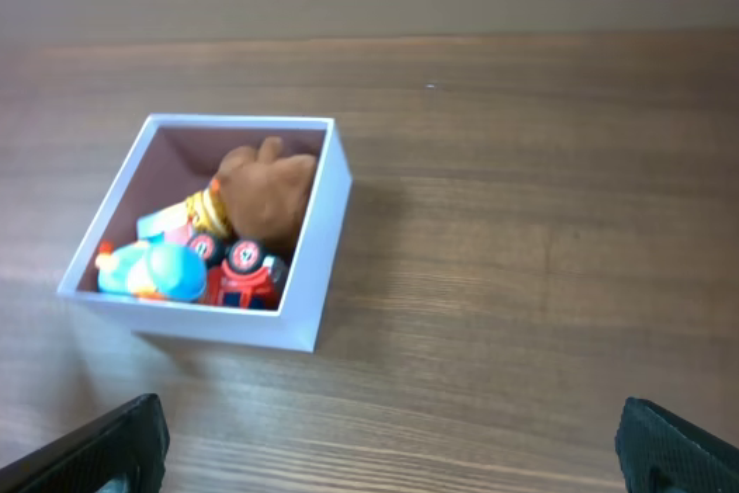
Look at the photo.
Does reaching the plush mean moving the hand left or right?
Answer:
Left.
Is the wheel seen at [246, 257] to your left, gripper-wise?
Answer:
Yes.
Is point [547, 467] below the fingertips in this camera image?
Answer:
Yes.
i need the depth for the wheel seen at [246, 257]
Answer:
~15.0 in.
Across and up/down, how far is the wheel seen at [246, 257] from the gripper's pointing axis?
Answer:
5.0 in left, then 3.6 in down.
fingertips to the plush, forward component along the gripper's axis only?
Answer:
~12.5 in.
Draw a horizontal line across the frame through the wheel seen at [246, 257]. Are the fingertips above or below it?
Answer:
Below.
